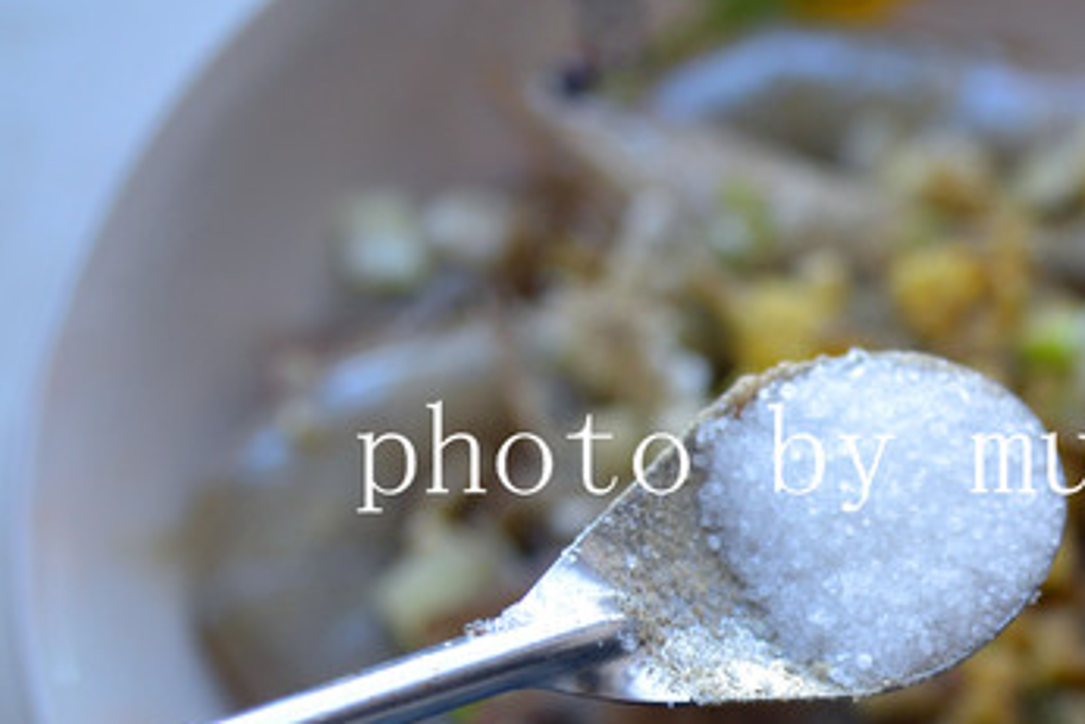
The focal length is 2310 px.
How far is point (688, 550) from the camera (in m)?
0.195
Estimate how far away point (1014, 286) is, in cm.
28.8
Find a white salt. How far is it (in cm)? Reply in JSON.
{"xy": [882, 512], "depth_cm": 19.5}
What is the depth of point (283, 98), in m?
0.290
